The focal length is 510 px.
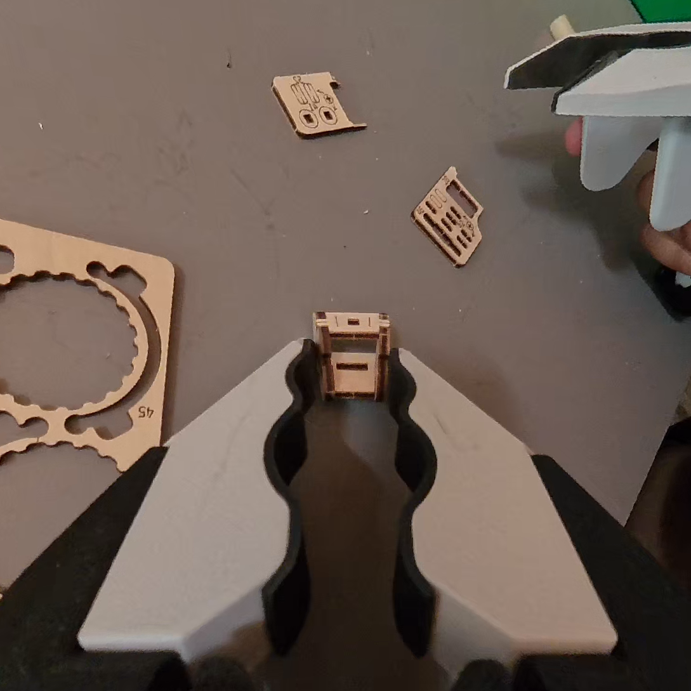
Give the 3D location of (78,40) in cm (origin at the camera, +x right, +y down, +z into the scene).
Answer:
(-7.5, -8.4, 15.8)

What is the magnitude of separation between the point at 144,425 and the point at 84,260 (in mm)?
44

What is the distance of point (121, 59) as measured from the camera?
162 mm

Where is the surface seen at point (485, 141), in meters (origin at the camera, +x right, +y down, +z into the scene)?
(0.064, -0.089, 0.241)

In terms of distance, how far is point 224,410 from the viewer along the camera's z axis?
10.5cm

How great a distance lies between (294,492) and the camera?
14.0 centimetres

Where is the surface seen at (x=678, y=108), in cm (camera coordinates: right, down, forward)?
(10.4, -7.2, 16.5)

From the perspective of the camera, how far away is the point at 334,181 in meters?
0.19

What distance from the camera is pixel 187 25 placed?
179 mm

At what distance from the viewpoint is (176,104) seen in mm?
166

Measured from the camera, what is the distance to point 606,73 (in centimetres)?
16.6

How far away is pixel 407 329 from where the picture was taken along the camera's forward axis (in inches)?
7.13

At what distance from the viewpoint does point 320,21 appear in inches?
8.34
